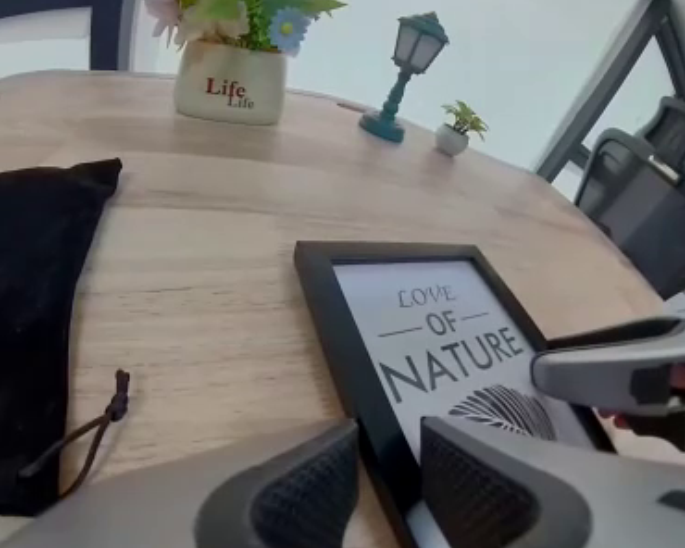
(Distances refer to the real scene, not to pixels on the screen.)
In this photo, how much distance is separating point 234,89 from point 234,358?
0.260 metres

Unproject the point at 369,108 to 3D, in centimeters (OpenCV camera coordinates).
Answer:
(4.6, -33.7, 51.6)

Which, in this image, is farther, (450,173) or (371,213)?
(450,173)

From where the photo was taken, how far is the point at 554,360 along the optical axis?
122 mm

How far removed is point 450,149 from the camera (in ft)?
1.425

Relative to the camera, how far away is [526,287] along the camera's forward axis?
0.732 ft

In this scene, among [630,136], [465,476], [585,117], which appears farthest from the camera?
[585,117]

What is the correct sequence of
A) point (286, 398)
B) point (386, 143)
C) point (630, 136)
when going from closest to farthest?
point (286, 398)
point (386, 143)
point (630, 136)

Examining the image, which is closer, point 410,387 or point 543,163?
point 410,387

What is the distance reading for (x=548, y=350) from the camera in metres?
0.152

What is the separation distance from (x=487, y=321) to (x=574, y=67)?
1303 millimetres

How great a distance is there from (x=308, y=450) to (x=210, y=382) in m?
0.051

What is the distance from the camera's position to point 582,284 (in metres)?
0.279

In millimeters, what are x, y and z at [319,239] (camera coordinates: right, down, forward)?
(-15, -22, 182)

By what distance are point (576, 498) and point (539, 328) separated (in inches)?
6.31

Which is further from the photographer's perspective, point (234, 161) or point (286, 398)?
point (234, 161)

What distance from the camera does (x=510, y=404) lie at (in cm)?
12.4

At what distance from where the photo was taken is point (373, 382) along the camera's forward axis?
112mm

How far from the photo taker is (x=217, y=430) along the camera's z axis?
3.62 inches

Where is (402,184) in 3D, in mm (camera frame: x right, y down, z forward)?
(64, -98, 288)

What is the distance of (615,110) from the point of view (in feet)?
2.769

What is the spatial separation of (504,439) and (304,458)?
0.065 m

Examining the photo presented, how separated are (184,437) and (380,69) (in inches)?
35.57
